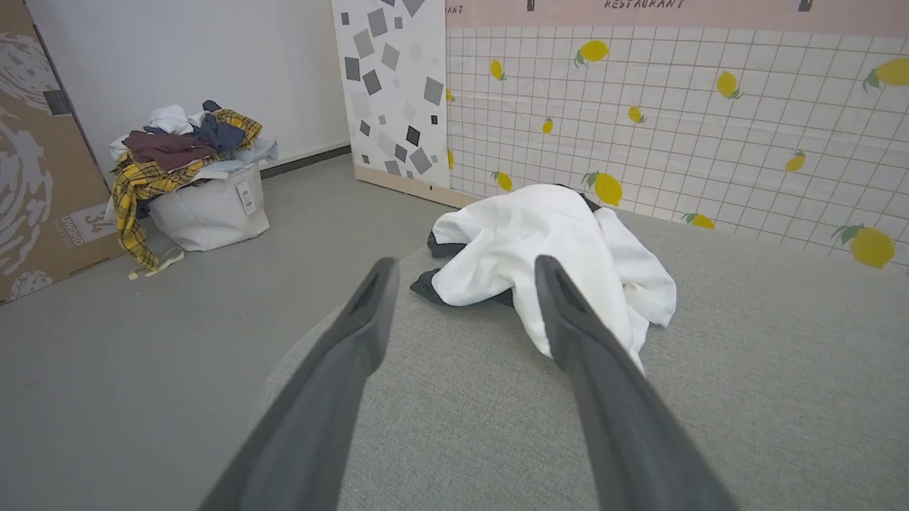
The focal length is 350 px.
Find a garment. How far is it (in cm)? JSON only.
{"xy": [168, 150], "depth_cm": 97.9}
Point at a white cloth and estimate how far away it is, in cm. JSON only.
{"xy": [531, 222], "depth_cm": 29.9}
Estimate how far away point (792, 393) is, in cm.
24.0
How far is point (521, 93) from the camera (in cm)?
102.9
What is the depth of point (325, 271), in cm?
107.6
